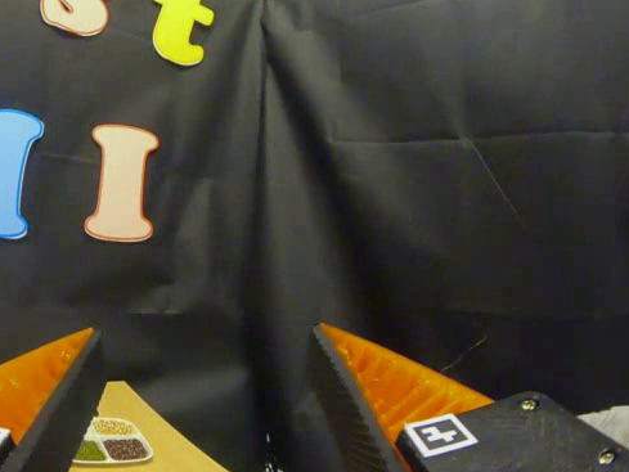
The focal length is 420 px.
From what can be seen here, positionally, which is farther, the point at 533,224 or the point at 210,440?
the point at 210,440

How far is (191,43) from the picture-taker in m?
0.954

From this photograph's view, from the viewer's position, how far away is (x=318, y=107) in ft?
3.195

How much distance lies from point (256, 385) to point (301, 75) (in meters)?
0.909

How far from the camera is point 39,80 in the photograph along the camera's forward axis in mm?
660

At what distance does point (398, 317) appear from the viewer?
0.882 m

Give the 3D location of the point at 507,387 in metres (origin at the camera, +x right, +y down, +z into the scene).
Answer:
(0.408, 0.360, 0.729)

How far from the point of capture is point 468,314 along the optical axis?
0.784 metres

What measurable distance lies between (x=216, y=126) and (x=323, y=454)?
0.970 m

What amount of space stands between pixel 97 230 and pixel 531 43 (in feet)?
3.432

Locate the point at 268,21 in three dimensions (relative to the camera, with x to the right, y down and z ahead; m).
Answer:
(-0.113, -0.741, 1.098)

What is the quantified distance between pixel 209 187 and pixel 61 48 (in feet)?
1.739

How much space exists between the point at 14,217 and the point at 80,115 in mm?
298

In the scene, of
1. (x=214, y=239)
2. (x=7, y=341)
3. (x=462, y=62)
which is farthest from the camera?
(x=214, y=239)

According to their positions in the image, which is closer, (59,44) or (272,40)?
(59,44)

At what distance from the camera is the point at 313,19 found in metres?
1.019

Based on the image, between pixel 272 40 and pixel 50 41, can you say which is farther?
pixel 272 40

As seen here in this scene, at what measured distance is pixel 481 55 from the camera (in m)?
0.766

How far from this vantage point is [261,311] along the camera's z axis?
96.5cm

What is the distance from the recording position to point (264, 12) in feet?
3.650

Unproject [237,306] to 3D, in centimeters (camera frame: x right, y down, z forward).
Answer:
(-18.2, 20.2, 99.7)

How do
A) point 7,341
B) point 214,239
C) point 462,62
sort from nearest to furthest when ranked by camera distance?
1. point 7,341
2. point 462,62
3. point 214,239

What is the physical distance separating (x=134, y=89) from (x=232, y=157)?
0.317 metres
